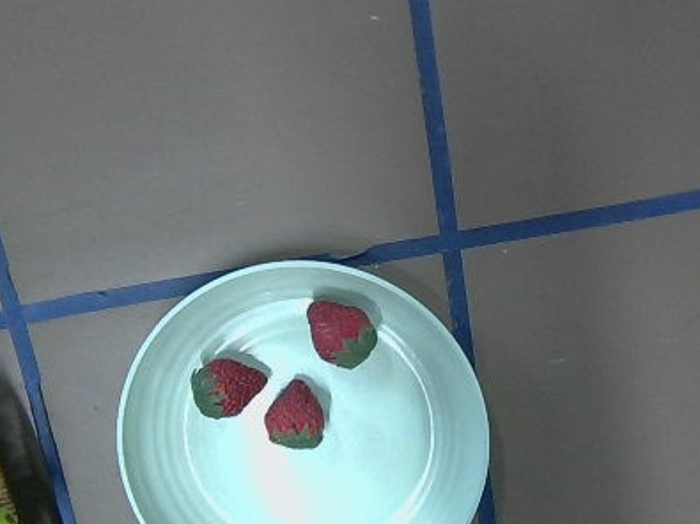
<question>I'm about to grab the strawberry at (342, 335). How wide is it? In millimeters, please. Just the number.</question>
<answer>33</answer>
